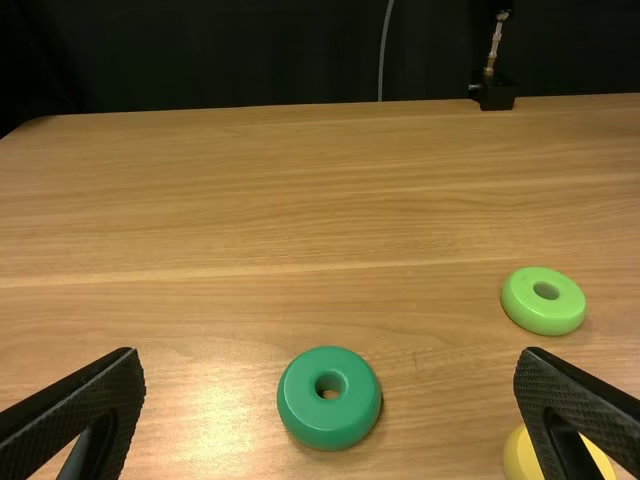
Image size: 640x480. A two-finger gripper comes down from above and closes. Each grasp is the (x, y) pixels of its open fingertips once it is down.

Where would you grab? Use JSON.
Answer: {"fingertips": [[260, 404], [397, 401]]}

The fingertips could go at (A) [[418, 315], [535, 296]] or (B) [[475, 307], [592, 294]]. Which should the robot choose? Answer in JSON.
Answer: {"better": "B", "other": "finger_hits_object"}

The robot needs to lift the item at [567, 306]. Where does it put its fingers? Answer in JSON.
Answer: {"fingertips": [[486, 283], [596, 333]]}

